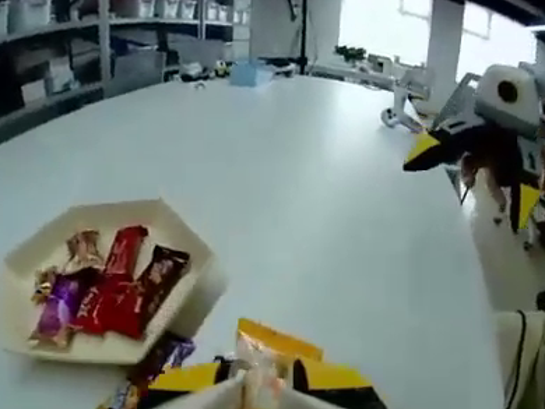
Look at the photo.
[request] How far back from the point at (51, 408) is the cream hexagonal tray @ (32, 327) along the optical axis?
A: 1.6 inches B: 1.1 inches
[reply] A: 1.6 inches
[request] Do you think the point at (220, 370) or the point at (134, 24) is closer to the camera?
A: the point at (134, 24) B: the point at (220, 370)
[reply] B: the point at (220, 370)
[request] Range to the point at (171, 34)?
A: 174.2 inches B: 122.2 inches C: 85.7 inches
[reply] B: 122.2 inches
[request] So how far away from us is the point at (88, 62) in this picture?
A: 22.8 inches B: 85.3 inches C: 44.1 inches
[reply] B: 85.3 inches
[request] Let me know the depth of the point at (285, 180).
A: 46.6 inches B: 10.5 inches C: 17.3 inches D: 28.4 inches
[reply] C: 17.3 inches
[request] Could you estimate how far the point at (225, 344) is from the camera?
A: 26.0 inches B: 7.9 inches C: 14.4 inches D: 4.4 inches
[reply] B: 7.9 inches
